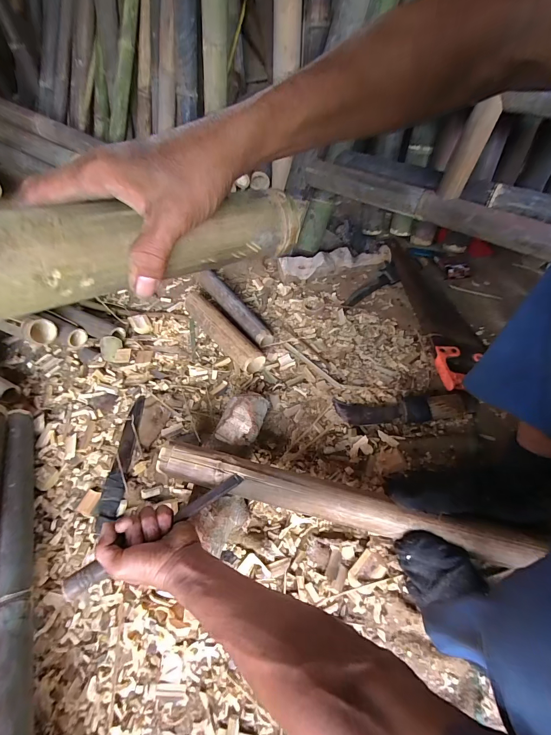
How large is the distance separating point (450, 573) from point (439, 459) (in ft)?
0.64

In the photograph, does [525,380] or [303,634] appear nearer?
[303,634]

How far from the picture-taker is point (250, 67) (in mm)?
1454

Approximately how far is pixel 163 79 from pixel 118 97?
191 mm

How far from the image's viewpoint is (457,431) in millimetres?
612

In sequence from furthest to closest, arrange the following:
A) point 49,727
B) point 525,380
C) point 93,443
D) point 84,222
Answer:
point 93,443 → point 49,727 → point 525,380 → point 84,222

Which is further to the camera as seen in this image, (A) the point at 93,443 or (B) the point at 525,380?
(A) the point at 93,443

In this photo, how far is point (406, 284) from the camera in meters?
0.80

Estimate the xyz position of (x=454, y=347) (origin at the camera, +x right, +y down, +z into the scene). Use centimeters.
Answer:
(38.6, -4.4, 70.0)

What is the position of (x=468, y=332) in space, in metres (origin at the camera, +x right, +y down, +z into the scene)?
(0.451, -0.082, 0.757)

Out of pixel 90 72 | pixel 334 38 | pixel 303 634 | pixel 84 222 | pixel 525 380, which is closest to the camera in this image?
pixel 84 222

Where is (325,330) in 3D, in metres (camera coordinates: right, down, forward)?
(0.120, -0.087, 0.776)

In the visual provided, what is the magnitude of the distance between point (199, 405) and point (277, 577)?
32.8 cm

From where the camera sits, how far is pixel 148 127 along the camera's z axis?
4.169 ft

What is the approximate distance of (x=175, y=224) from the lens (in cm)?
22.3

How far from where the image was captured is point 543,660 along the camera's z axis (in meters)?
0.13

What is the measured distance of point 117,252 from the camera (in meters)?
0.23

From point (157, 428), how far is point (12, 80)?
6.804ft

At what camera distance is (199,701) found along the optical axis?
1.342 ft

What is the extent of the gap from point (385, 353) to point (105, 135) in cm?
144.3

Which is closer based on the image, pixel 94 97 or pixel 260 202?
pixel 260 202

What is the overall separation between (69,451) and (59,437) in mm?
41

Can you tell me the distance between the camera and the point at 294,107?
0.23m
